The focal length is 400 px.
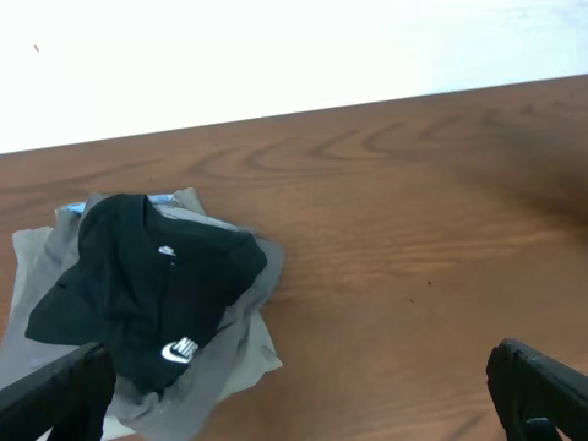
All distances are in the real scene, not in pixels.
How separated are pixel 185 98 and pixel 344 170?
0.924 ft

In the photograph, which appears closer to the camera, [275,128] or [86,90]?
[86,90]

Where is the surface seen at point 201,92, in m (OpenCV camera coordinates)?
(-0.148, -0.206, 0.642)

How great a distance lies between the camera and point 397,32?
0.64 m

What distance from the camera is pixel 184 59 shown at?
1.934 feet

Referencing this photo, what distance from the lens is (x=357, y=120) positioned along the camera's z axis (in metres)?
0.71

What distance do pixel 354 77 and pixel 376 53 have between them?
54mm

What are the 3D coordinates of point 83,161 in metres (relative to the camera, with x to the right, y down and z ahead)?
(-0.336, -0.095, 0.642)

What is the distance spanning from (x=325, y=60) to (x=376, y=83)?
118 millimetres

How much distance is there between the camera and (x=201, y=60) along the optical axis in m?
0.60

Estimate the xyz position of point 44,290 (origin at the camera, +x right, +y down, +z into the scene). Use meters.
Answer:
(-0.282, 0.080, 0.453)

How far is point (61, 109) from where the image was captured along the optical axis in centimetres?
60.9

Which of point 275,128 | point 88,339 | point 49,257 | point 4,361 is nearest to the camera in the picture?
point 88,339

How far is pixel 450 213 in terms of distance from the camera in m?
0.60

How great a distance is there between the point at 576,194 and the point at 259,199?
0.51 metres

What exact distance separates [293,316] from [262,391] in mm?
95

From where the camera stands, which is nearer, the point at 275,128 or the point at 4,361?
the point at 4,361

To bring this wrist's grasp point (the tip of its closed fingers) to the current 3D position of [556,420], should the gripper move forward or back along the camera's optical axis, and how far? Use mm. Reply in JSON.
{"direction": "back", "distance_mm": 24}

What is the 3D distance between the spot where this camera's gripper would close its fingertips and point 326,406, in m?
0.39

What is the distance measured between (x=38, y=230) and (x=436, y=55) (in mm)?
683

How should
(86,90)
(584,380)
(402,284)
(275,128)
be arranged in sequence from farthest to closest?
(275,128) → (86,90) → (402,284) → (584,380)

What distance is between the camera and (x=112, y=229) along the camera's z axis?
42.8cm

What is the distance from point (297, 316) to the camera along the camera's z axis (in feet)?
1.64

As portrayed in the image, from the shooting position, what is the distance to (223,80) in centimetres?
63.3

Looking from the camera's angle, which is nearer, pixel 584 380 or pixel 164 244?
pixel 584 380

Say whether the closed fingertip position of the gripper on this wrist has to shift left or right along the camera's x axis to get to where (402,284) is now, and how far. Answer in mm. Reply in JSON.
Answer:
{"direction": "right", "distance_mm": 144}

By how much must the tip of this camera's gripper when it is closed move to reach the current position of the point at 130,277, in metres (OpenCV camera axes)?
(-0.167, 0.024, 0.311)
